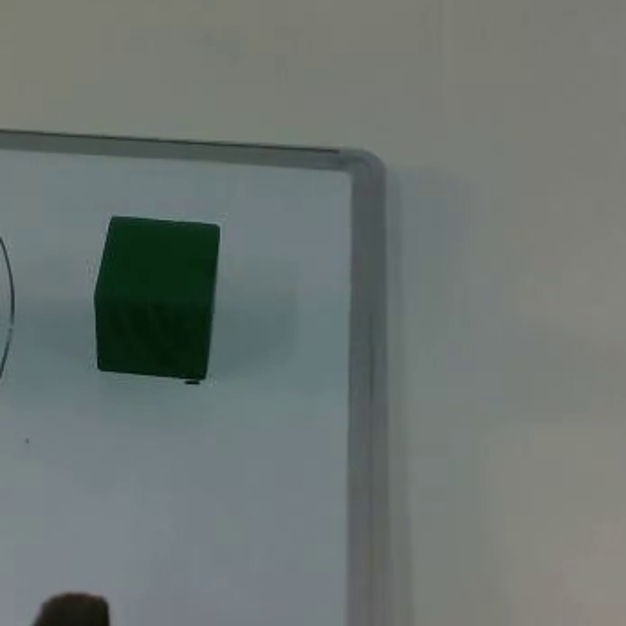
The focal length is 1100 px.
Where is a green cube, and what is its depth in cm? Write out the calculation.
Location: (161, 266)
Opposite edges: (148, 373), (161, 221)
Span in pixels = √((161 − 148)² + (373 − 221)²) = 153 px
True span ≈ 6.7 cm
Depth = focal length × true span / span in pixels = 1100 × 6.7 / 153 = 48.2 cm
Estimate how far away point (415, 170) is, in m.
0.584
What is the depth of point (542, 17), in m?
0.675
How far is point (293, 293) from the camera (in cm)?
52.0
